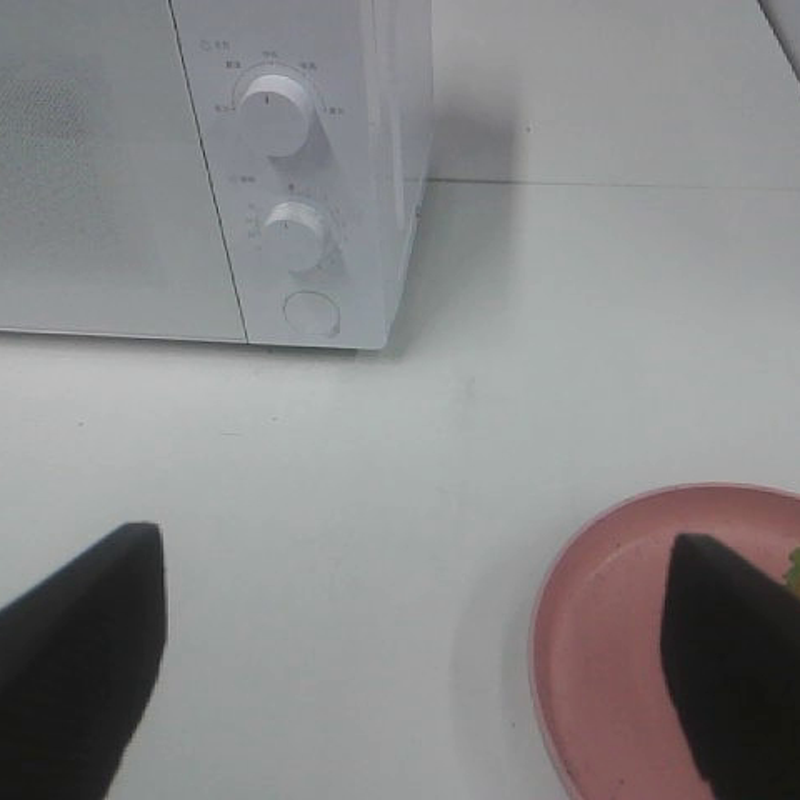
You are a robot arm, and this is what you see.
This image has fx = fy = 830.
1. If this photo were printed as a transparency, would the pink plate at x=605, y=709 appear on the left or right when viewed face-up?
right
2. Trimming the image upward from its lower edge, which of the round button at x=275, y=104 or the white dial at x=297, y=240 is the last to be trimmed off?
the round button
